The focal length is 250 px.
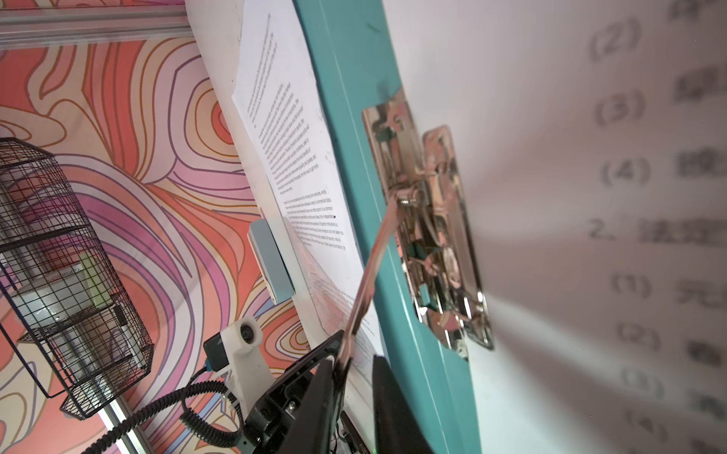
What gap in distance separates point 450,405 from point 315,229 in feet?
0.481

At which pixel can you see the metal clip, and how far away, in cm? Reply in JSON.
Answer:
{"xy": [432, 235], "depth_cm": 8.5}

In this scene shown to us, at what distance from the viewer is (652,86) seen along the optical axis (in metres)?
0.038

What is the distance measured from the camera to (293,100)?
15.9 cm

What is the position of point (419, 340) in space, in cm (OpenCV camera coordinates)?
(3.5, 5.3, 12.6)

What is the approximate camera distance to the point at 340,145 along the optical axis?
0.127m

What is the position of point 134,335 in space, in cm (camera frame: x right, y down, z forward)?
(-34.5, 16.4, 41.3)

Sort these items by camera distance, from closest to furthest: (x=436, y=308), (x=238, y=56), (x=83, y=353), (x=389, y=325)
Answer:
1. (x=436, y=308)
2. (x=389, y=325)
3. (x=238, y=56)
4. (x=83, y=353)

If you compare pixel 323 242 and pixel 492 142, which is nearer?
pixel 492 142

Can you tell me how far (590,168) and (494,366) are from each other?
0.065 meters

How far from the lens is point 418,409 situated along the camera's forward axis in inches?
6.11

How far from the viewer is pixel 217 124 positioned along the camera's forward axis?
21.88 inches

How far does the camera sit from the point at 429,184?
80 millimetres

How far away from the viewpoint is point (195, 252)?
55.1 cm

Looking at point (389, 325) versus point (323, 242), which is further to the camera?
point (323, 242)

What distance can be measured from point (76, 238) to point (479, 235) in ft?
2.074

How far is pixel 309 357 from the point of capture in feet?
0.765

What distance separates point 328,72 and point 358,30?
2.9 cm
